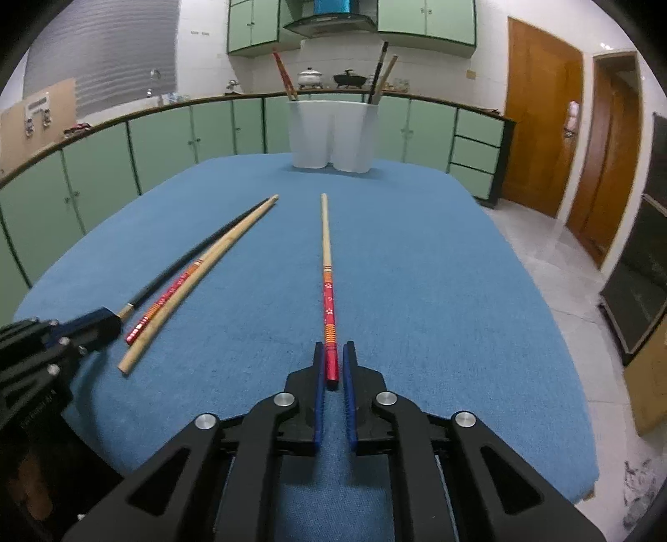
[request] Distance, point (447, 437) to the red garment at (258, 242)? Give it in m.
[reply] Not in frame
[request] At what distance from the camera does the red-handled chopstick at (329, 292) appear? Give it in m.
[reply] 0.163
